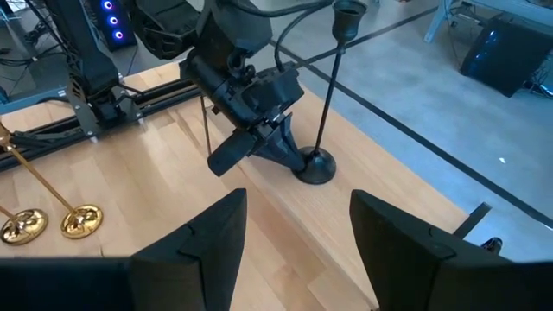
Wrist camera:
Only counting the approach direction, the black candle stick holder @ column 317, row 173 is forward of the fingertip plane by twenty-seven centimetres.
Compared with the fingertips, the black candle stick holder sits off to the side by five centimetres to the right.
